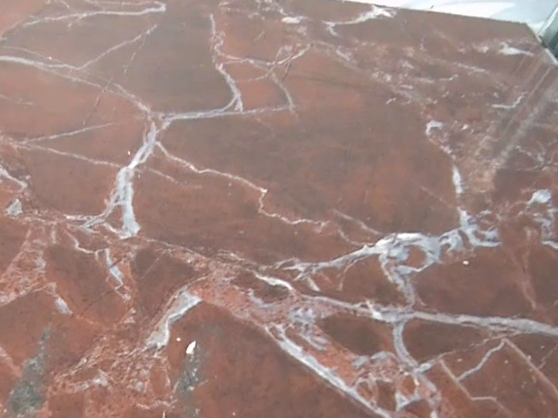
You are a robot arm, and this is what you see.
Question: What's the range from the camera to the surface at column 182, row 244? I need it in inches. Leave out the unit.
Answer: 8.6

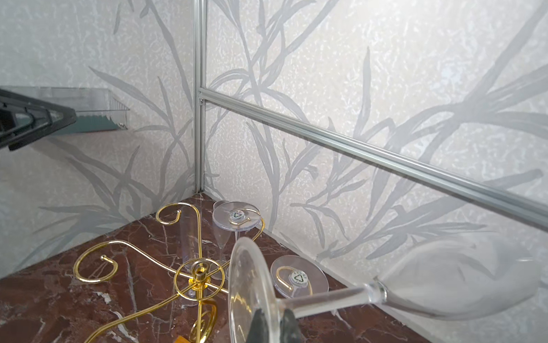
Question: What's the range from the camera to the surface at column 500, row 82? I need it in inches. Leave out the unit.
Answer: 17.7

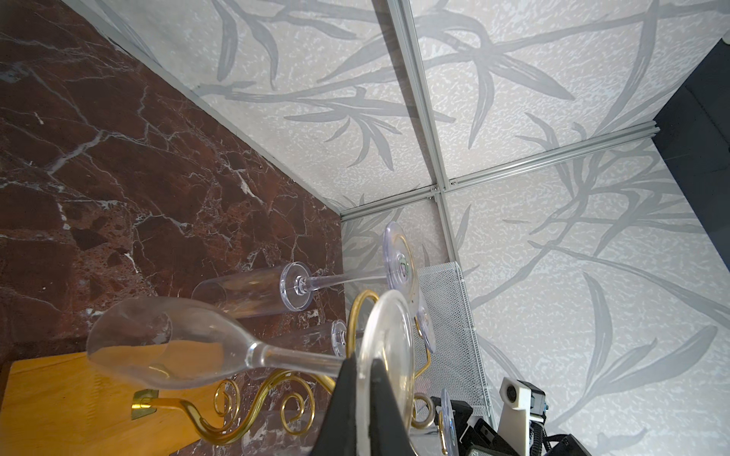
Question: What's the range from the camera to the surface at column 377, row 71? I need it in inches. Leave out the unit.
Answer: 19.6

